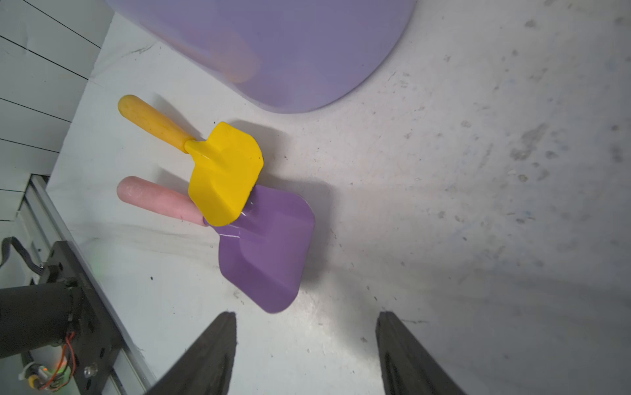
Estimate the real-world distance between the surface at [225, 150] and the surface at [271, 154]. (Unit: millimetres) Straight line: 44 mm.
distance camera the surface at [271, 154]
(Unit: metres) 0.182 m or so.
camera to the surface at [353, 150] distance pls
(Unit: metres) Roughly 0.153 m from the viewpoint.
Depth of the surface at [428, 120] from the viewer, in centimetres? It's roughly 13.6 cm from the lens.
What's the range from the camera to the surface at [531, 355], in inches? About 4.0 in.
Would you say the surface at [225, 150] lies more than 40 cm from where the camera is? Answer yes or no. no
